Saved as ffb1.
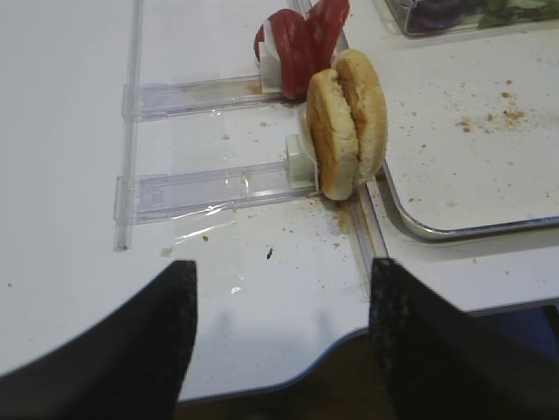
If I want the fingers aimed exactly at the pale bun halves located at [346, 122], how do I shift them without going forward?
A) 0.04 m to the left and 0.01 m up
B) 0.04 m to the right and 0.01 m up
B)
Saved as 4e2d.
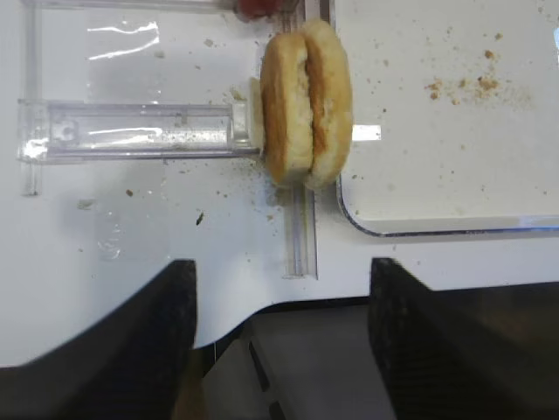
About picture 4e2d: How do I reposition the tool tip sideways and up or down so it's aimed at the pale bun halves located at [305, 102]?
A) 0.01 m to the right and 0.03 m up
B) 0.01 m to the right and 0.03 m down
A)
